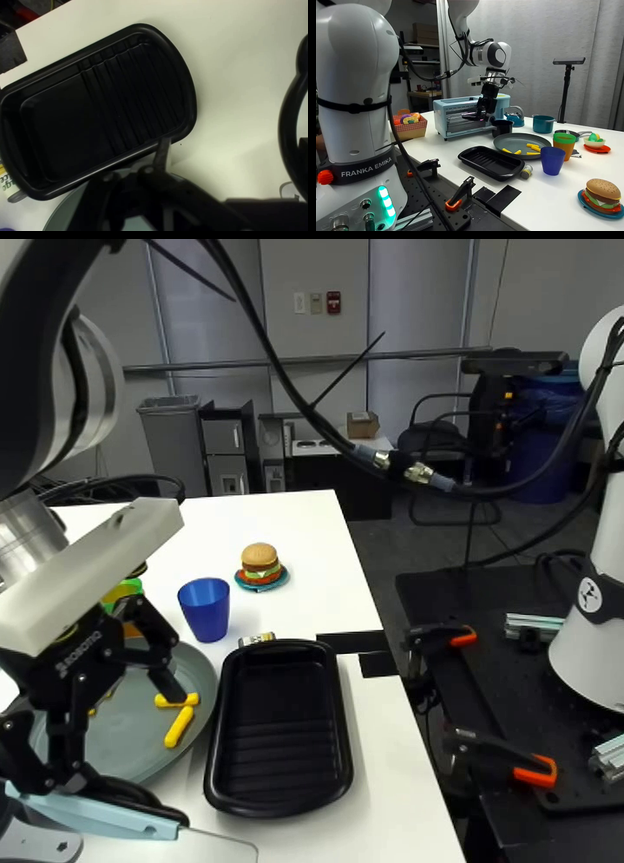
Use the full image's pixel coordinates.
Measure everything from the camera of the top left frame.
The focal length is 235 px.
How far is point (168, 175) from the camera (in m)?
0.11
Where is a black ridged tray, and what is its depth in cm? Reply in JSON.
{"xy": [94, 96], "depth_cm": 31.8}
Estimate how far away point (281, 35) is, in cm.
30.3
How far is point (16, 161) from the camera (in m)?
0.30
